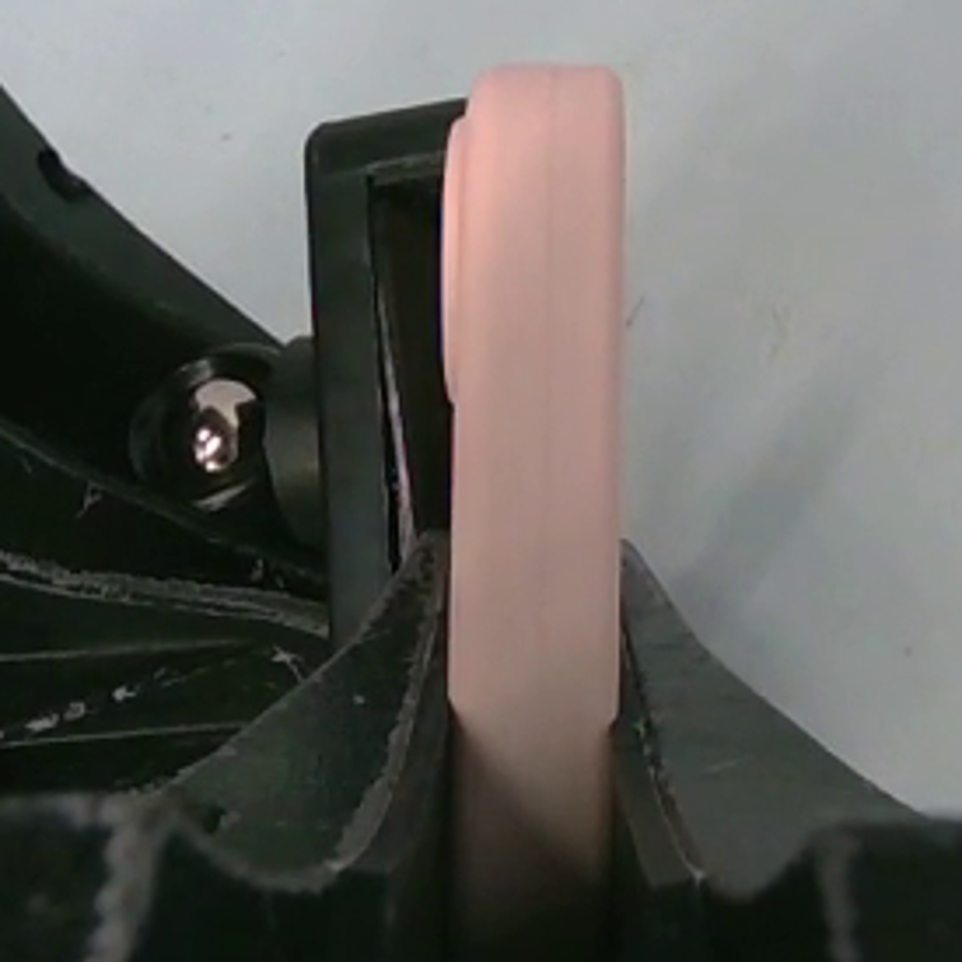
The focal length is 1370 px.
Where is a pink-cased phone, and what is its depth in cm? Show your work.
Position in the image: (533, 173)
Opposite edges: (452, 537), (617, 539)
Apparent size = √((617 − 452)² + (539 − 537)²) = 165 px
Actual size ≈ 1.2 cm
Depth = focal length × actual size / apparent size = 1370 × 1.2 / 165 = 10.0 cm
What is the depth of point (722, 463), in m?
0.355
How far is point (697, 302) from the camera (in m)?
0.373
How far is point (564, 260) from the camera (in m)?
0.099
